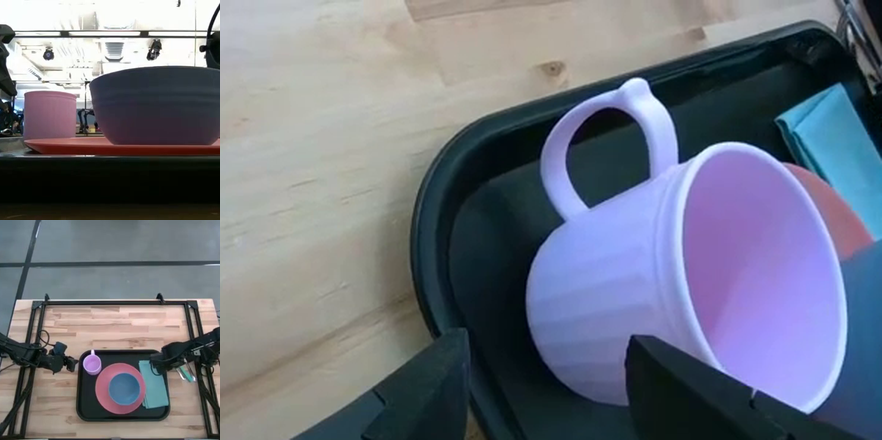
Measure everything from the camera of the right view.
Projected onto the approach axis, the distance from the fingertips to the mug at pixel x=663, y=293 comes to 2 cm.
Lining my fingers up with the mug at pixel x=663, y=293 takes a sideways move of 3 cm right.
